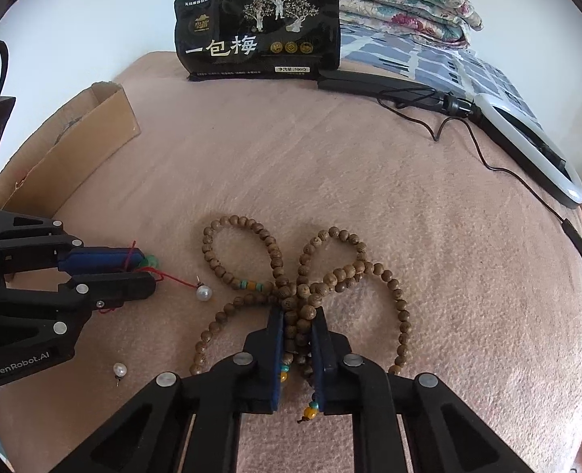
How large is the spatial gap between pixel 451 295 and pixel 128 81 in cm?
62.5

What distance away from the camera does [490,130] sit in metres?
0.229

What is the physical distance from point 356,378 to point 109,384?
5.58 inches

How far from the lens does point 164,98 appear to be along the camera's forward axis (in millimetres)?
283

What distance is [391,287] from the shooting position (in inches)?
5.12

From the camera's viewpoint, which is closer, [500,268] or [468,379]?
[468,379]

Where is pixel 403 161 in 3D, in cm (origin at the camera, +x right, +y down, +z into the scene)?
(9.7, -6.6, 19.3)

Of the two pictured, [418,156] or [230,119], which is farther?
[230,119]

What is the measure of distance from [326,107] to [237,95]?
111 mm

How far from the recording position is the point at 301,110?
236 mm

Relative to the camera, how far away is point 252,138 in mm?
210

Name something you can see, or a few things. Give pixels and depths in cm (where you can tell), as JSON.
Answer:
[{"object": "long wooden bead necklace", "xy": [274, 256]}, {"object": "cardboard box", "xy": [69, 147]}, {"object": "ring light", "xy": [532, 147]}, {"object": "black snack bag", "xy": [257, 34], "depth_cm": 24.6}]

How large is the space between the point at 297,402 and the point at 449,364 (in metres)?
0.087

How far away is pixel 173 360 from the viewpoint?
112mm

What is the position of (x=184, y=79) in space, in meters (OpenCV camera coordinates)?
(-0.173, -0.258, 0.319)

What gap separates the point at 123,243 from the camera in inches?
6.01

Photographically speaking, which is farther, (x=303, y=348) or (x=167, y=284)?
(x=167, y=284)

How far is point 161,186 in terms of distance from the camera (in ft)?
0.595
